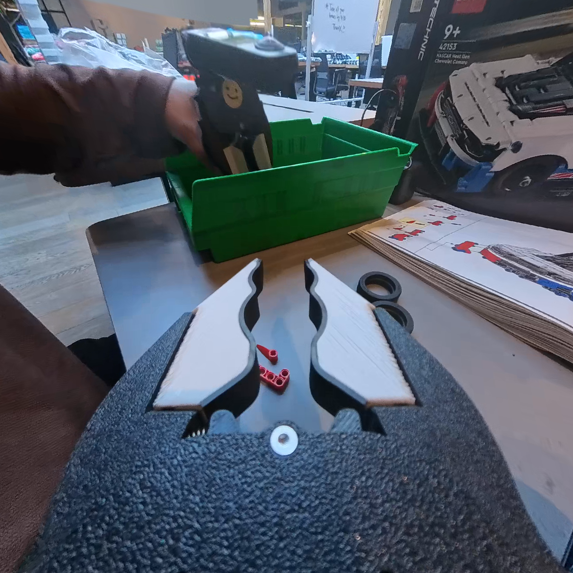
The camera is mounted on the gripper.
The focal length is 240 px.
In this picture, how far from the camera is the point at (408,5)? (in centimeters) 34.0 centimeters
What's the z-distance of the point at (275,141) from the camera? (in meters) 0.412 meters
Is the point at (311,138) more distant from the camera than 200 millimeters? Yes
